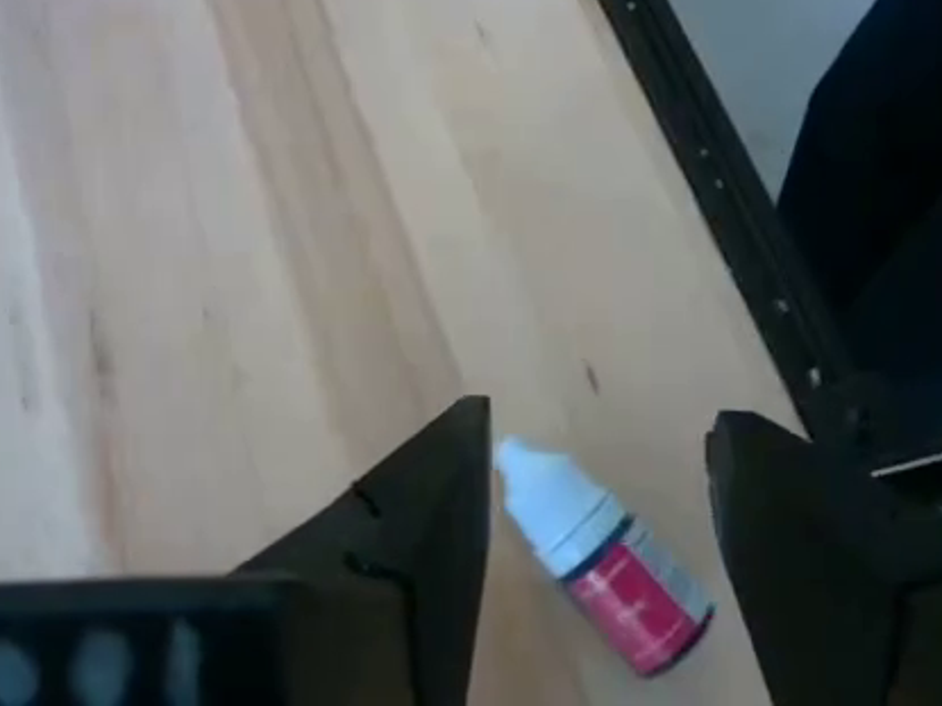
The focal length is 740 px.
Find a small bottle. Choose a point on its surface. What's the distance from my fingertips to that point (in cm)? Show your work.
Where the fingertips would meet: at (609, 434), depth: about 11.0 cm
Small bottle: at (638, 595), depth: about 12.9 cm
Forward = object depth - fingertip depth = 12.9 - 11.0 = 1.9 cm
Right of the fingertips: about 0.7 cm
Down from the fingertips: about 3.2 cm
Total distance = sqrt(forward^2 + right^2 + down^2) = sqrt(1.9^2 + 0.7^2 + 3.2^2) = 3.8 cm
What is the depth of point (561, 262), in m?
0.165
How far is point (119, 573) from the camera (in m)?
0.124
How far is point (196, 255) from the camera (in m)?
0.147
